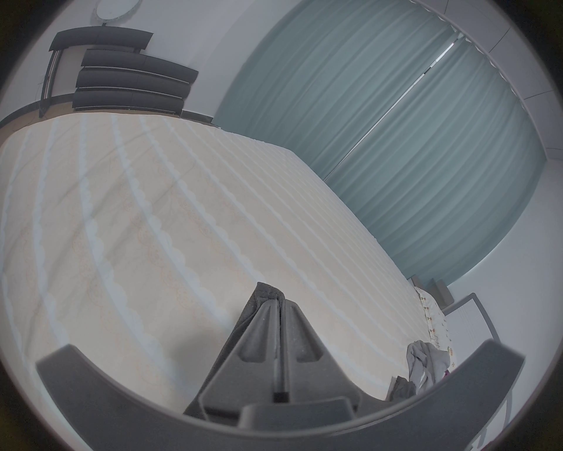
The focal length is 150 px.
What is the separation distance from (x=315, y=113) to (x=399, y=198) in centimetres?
104.7

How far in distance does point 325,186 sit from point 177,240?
964mm

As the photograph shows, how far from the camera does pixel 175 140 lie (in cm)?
29.1

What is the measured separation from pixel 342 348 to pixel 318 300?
0.317ft

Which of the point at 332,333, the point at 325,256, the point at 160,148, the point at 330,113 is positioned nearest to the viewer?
the point at 332,333

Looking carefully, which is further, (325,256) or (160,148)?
(325,256)

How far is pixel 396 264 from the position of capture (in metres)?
1.231

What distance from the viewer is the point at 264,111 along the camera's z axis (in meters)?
1.353

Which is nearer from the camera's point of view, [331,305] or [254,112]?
[331,305]

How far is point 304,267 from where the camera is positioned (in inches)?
11.31

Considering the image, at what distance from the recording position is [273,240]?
0.932 ft

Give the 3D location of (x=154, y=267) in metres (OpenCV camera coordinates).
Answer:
(-0.137, 0.045, 0.131)

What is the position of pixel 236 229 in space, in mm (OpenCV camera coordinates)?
(-73, 7, 244)

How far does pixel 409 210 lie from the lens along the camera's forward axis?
106.0 centimetres

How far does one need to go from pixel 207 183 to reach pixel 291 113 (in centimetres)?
141.7

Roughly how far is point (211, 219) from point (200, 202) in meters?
0.037

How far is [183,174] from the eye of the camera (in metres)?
0.243

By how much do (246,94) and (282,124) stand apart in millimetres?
638

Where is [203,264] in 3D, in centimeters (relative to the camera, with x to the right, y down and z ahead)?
(-9.5, 4.9, 17.2)

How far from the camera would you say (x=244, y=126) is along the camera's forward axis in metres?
1.509

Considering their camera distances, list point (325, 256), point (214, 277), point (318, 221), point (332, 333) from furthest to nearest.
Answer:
point (318, 221)
point (325, 256)
point (332, 333)
point (214, 277)

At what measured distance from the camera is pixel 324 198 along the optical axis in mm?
739

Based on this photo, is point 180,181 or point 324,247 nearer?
point 180,181
